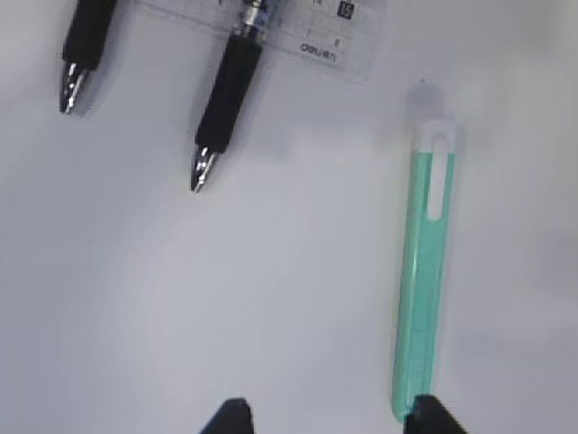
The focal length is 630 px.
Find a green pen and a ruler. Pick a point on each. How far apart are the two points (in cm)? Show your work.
Green pen: at (435, 148), depth ≈ 23.1 cm
Ruler: at (328, 32), depth ≈ 22.0 cm
Offset across the image ≈ 5.4 cm
Depth offset = 23.1 - 22.0 = 1.1 cm
Distance = √(offset across the image² + depth offset²) = √(5.4² + 1.1²) = 5.5 cm
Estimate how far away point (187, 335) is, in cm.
24.4
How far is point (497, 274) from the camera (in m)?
0.265
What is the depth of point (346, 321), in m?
0.257
